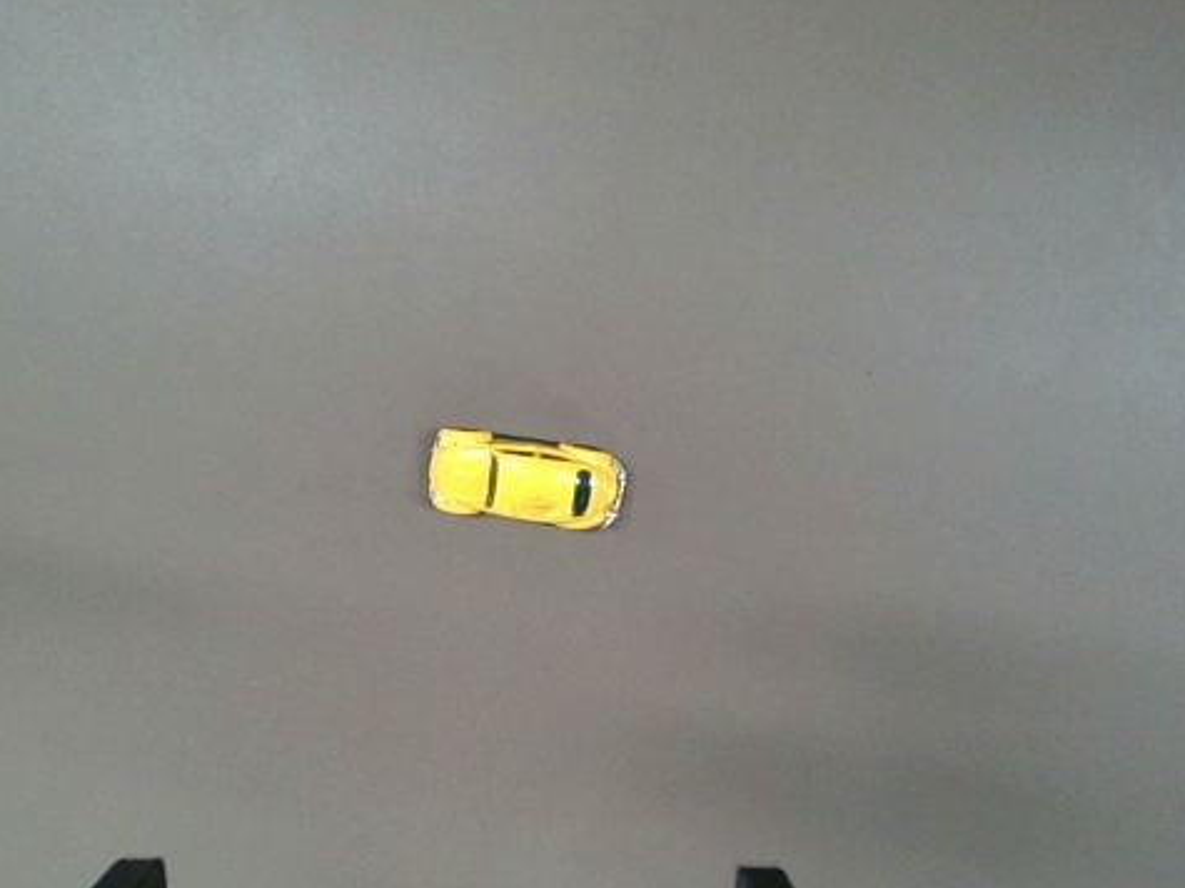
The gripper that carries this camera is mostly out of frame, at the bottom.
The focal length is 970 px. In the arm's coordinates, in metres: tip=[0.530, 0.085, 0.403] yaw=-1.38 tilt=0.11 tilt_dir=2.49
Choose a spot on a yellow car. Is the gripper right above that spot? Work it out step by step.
Yellow car: pixel (552, 482)
Spot straight below the gripper: (549, 517)
Gap right in the image: about 0.002 m
Gap up in the image: about 0.020 m
Image right, in the arm's axes = (cos(yaw), sin(yaw)) = (cos(-1.38), sin(-1.38)) = (0.190, -0.982)
Image up, in the arm's axes = (-sin(yaw), cos(yaw)) = (0.982, 0.190)
Move = gap right * image right + gap up * image up = 0.002 * (0.190, -0.982) + 0.020 * (0.982, 0.190) = (0.020, 0.002) m
Target = tip + move = (0.530, 0.085) + (0.020, 0.002) = (0.550, 0.087) m
Length of the move = sqrt(0.020^2 + 0.002^2) = 0.02010 m
Lined up (within 0.02 m)? 0.02010 >= 0.02, so no
